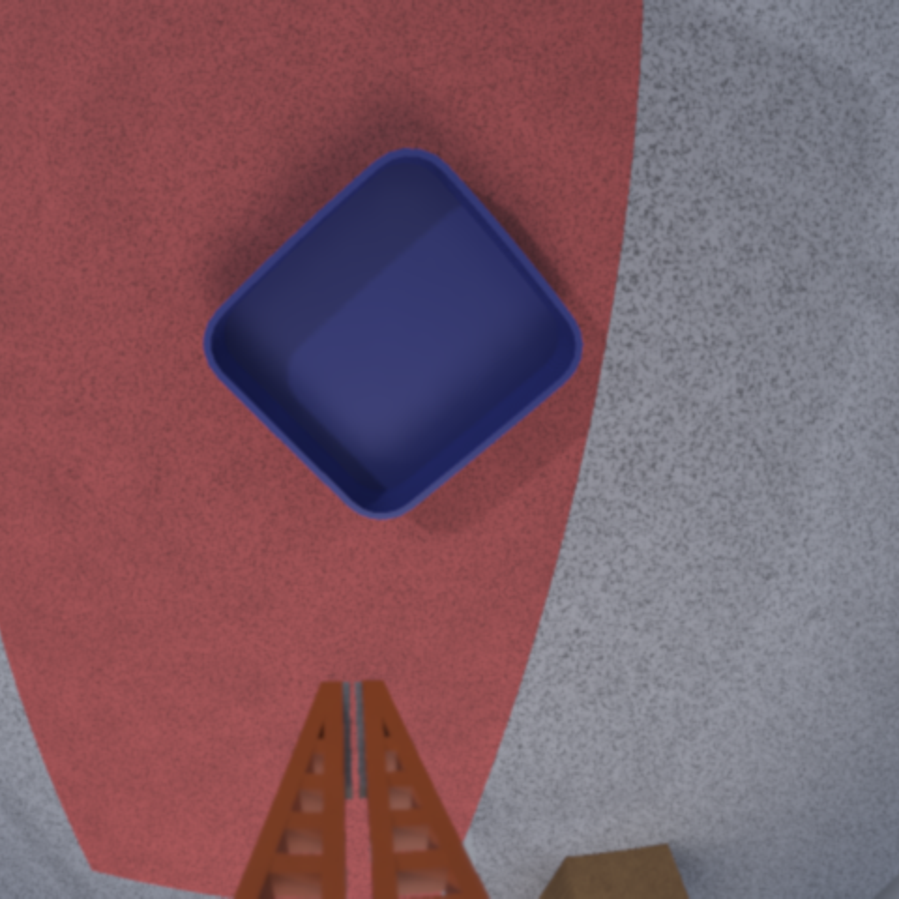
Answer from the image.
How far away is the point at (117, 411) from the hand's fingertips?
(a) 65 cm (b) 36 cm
(b) 36 cm

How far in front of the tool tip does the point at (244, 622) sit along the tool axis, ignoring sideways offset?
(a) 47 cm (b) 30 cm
(b) 30 cm

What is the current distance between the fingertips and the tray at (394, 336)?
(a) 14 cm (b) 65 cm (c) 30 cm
(c) 30 cm

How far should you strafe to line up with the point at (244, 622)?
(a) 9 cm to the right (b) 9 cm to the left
(b) 9 cm to the left

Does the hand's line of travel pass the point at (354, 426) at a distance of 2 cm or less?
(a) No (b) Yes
(a) No

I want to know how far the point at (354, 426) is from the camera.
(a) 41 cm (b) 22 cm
(a) 41 cm

